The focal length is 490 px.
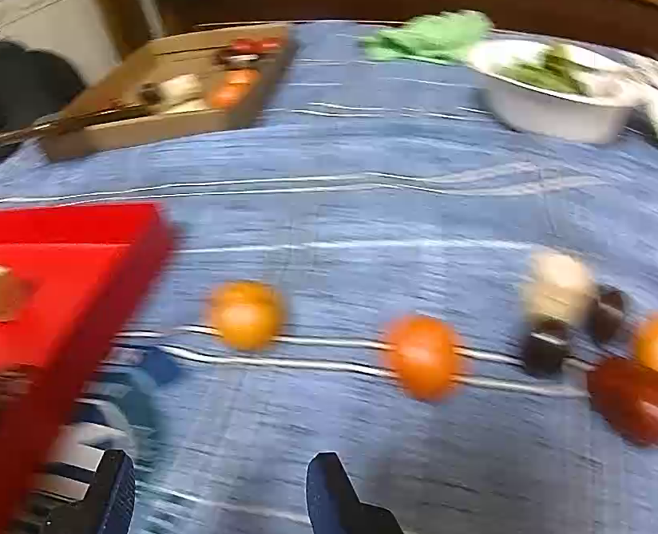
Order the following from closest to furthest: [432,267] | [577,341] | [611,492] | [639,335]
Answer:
[611,492] < [639,335] < [577,341] < [432,267]

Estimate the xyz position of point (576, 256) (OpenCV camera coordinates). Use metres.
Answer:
(0.137, -0.010, 0.244)

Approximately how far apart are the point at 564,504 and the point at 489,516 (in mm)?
30

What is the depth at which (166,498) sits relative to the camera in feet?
0.540

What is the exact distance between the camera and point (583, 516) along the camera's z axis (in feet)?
0.480

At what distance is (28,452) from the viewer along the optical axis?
16.8 cm

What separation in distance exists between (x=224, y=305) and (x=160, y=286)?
74 millimetres

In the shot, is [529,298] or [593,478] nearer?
[593,478]

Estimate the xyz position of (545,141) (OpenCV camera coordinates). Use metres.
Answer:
(0.162, -0.094, 0.328)

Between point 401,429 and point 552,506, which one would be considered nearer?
point 552,506

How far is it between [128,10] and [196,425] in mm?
1480

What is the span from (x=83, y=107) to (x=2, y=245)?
22.5 centimetres

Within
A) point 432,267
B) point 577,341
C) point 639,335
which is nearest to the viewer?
point 639,335

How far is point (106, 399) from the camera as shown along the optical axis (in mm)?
205

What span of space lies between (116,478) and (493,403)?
0.494ft

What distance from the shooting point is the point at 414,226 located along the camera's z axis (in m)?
0.277

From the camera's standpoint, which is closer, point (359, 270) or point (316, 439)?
point (316, 439)

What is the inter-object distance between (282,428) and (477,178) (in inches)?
8.25

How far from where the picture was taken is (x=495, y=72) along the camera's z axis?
363mm

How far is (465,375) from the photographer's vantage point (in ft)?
0.661

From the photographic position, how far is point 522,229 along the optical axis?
26.8 centimetres

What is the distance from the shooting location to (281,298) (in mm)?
248

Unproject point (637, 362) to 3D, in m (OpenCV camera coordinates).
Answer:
(0.139, 0.035, 0.182)
